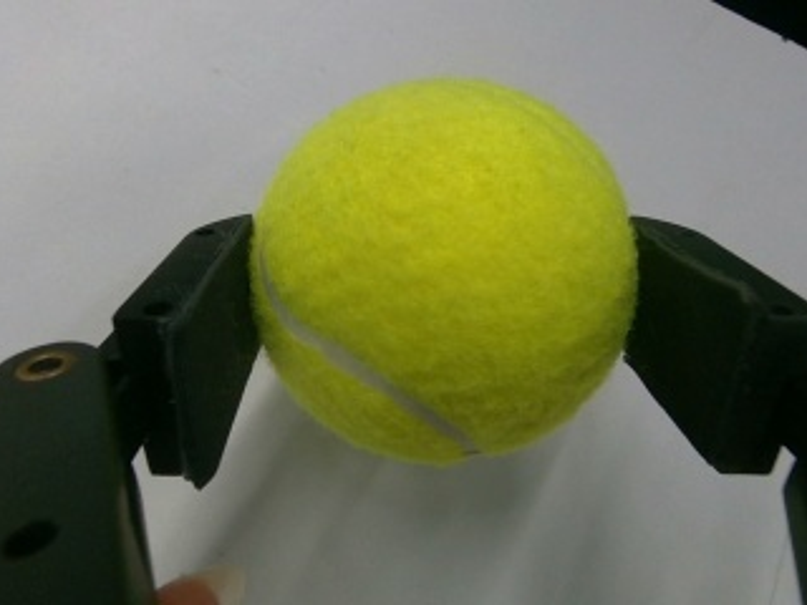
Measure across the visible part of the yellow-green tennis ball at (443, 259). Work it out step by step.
Actual span ≈ 5.5 cm
Edges: (443, 81), (443, 462)
Apparent span = 462 − 81 = 381 px
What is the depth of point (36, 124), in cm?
16.0
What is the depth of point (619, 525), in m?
0.131
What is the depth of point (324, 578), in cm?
11.4
